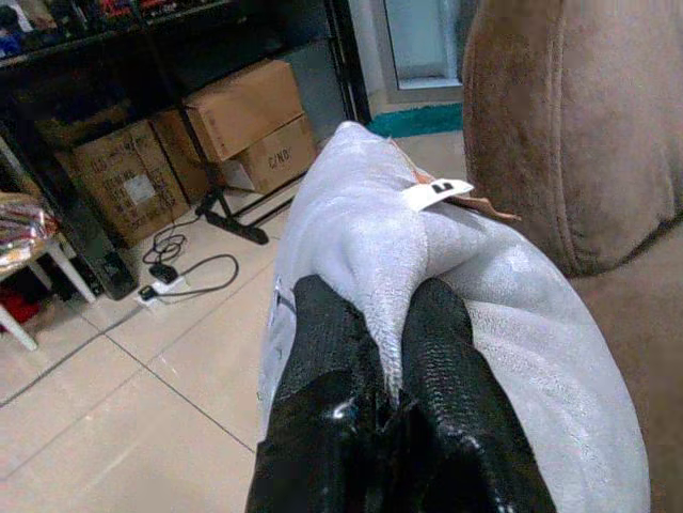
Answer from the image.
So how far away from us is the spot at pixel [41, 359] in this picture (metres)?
From the look of it, the spot at pixel [41, 359] is 1.170 metres from the camera.
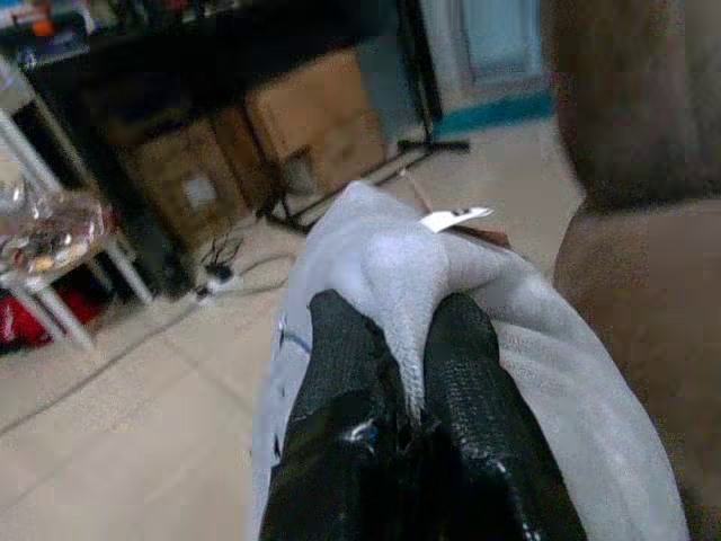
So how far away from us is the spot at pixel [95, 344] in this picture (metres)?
From the look of it, the spot at pixel [95, 344] is 1.271 metres from the camera.
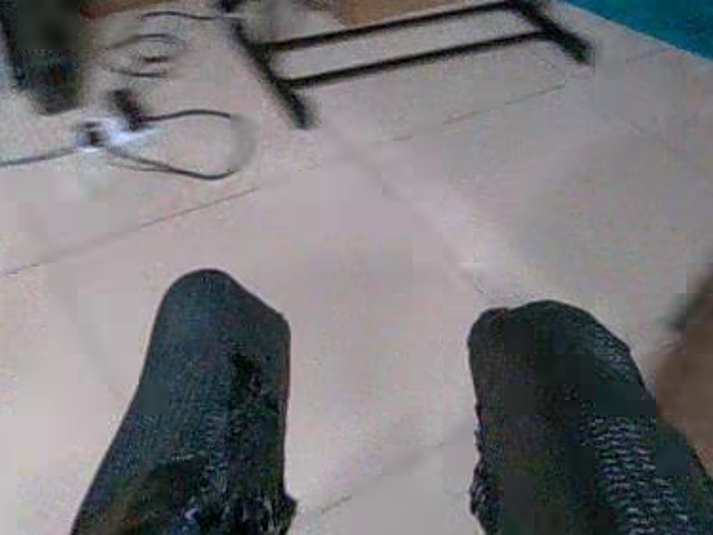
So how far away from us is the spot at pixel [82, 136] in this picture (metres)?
From the look of it, the spot at pixel [82, 136] is 1.268 metres from the camera.
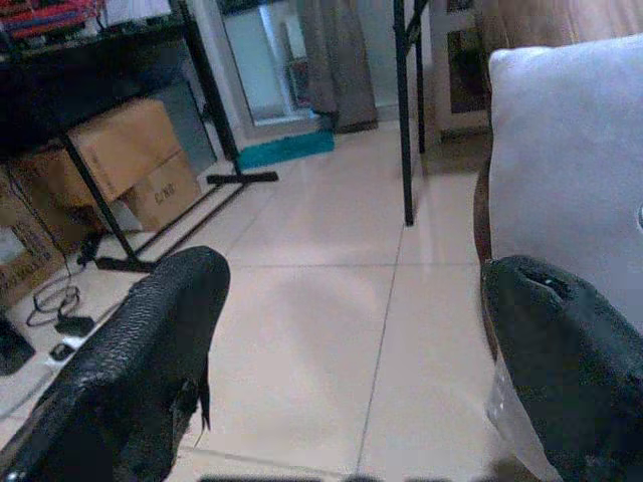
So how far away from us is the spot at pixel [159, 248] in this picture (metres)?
From the look of it, the spot at pixel [159, 248] is 1.418 metres from the camera.
